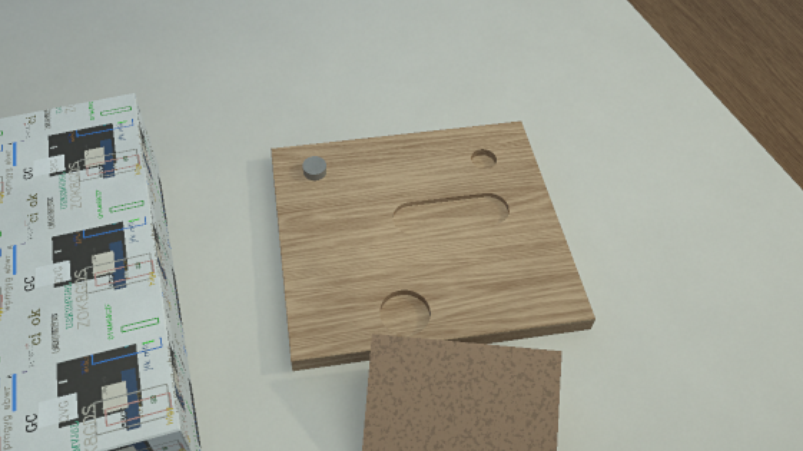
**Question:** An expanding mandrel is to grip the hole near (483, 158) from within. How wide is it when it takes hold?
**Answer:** 16 millimetres

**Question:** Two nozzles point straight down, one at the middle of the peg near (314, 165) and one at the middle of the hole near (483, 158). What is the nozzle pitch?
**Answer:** 108 millimetres

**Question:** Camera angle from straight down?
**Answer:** 35°

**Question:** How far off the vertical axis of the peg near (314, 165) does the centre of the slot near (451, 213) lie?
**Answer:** 89 millimetres

